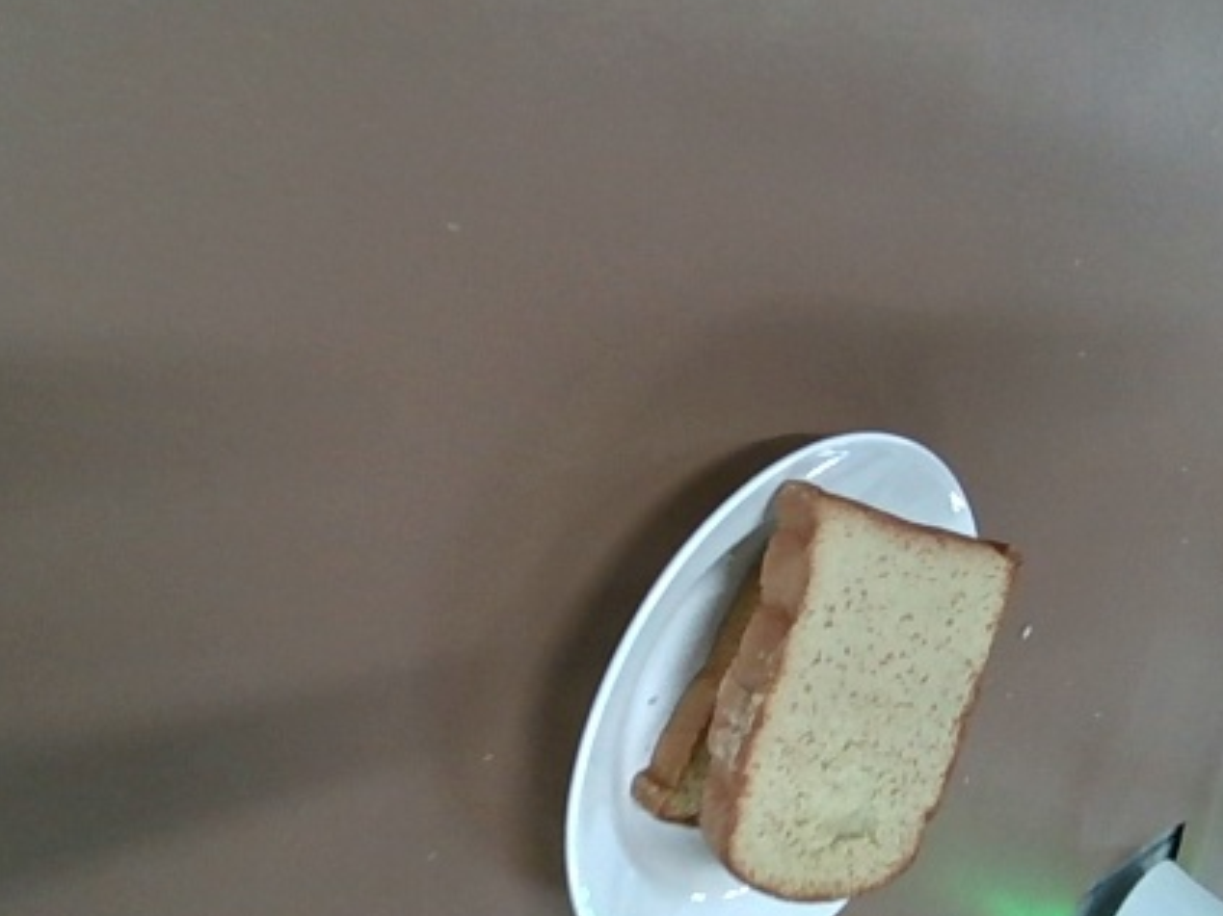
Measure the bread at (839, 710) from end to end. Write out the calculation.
Real span ≈ 13.6 cm
Opposite edges: (780, 897), (901, 520)
Span in the image = sqrt((901 - 780)^2 + (897 - 520)^2) = 396 px
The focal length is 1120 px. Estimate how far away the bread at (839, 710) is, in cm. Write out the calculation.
Depth = focal length * real span / span in the image = 1120 * 13.6 / 396 = 38.5 cm
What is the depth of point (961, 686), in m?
0.412
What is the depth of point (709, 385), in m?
0.375
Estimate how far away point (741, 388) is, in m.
0.385
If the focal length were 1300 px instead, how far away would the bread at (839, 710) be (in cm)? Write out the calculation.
Depth = focal length * real span / span in the image = 1300 * 13.6 / 396 = 44.6 cm
